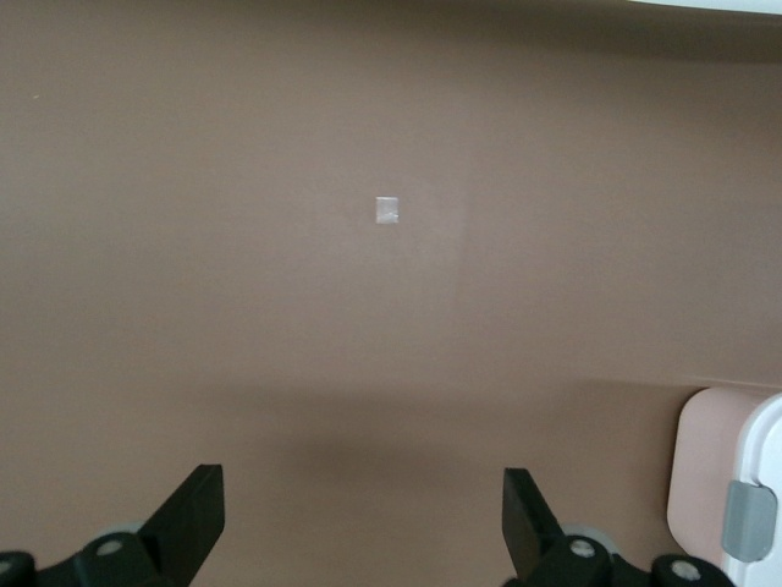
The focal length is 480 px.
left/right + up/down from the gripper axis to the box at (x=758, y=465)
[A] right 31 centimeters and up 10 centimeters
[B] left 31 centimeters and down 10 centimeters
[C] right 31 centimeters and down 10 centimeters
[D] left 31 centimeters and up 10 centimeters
[C] right 31 centimeters and down 10 centimeters
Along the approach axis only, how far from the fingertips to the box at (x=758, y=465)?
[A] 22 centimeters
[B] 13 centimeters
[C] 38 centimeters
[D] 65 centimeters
[A] 22 centimeters
